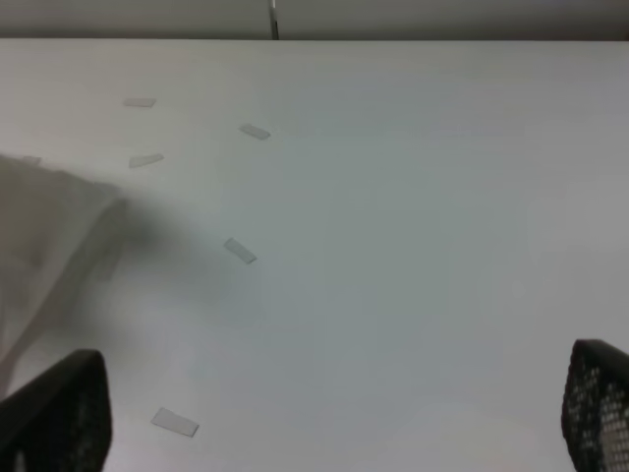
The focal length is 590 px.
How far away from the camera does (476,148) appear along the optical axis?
526 mm

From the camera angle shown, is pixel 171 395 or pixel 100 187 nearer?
pixel 171 395

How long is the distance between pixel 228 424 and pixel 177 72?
411mm

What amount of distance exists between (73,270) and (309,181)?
0.20 metres

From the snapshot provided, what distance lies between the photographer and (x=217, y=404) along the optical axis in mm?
365

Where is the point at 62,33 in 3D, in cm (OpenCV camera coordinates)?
(-29.3, -24.2, 70.3)

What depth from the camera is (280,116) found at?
0.57 metres

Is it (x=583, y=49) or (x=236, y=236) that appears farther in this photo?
(x=583, y=49)

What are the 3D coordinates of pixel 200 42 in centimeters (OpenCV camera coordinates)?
(-12.5, -22.2, 67.4)

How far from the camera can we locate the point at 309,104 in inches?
23.02

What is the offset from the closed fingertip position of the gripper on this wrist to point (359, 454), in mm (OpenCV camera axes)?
(22, 91, 218)

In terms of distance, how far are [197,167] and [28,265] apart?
0.518ft

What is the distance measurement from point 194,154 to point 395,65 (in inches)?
9.41

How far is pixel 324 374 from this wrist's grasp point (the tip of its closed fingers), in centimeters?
26.0

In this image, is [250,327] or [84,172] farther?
[84,172]

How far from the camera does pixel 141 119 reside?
57.8 cm

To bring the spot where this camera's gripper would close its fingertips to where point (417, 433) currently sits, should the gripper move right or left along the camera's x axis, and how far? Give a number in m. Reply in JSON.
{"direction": "right", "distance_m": 0.056}

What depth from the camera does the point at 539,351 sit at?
37.8cm

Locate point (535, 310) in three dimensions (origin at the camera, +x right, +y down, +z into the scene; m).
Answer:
(0.150, 0.047, 0.401)

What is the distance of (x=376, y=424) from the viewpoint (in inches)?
13.80

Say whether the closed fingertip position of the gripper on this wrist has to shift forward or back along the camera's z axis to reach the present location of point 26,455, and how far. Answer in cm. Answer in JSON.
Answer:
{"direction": "back", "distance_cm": 3.0}

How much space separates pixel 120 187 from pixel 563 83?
0.43m

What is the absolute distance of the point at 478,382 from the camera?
365 mm

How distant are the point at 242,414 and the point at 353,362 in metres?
0.08

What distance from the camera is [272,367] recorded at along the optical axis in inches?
14.89

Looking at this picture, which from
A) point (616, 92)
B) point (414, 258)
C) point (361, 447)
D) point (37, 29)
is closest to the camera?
point (361, 447)

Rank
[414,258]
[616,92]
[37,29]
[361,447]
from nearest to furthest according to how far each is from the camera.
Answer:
[361,447] → [414,258] → [616,92] → [37,29]
